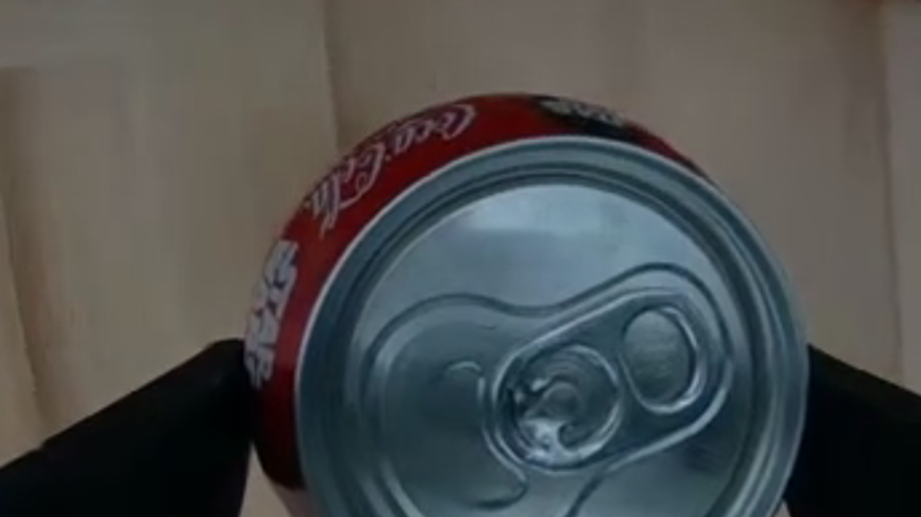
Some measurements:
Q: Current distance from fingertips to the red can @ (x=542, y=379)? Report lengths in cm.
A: 1.7 cm
